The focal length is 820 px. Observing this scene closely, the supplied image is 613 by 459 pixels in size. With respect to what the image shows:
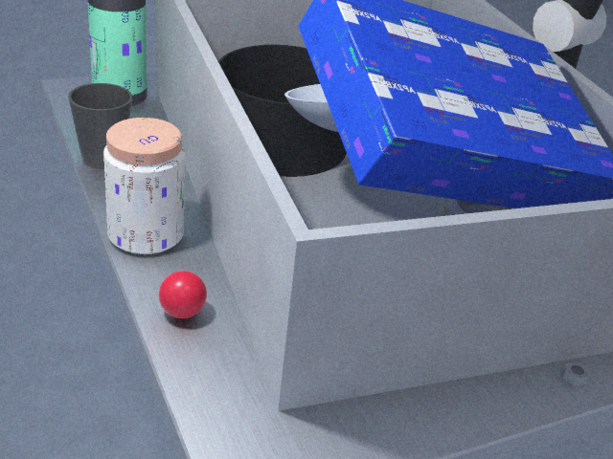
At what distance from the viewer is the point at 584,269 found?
2.257 feet

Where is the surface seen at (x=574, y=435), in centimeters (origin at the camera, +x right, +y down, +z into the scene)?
(23.4, 18.0, 71.3)

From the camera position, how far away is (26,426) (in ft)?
4.92

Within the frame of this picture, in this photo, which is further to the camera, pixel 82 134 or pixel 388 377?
pixel 82 134

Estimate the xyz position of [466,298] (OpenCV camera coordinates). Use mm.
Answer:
(130, 56, 663)

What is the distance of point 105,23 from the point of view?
1014mm

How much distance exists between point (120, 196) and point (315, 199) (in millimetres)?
239

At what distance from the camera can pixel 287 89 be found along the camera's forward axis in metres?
1.08

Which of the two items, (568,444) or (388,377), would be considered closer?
(388,377)

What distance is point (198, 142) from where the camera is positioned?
881mm

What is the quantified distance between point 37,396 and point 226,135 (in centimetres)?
99.9

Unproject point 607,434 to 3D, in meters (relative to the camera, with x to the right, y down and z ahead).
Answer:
(0.596, 0.407, 1.612)

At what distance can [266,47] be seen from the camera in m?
1.04

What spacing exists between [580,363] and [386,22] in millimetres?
353

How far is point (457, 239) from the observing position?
62.1cm

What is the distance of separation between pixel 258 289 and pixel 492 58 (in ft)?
1.04

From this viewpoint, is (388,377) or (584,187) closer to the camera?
(388,377)

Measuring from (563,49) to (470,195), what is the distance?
39.9cm

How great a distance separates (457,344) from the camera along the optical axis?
27.28 inches

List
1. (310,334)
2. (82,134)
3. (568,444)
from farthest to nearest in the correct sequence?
(568,444) → (82,134) → (310,334)

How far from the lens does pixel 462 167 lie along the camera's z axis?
670 millimetres

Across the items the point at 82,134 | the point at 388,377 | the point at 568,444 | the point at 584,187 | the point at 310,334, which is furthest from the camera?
the point at 568,444

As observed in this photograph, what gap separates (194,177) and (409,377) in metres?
0.36
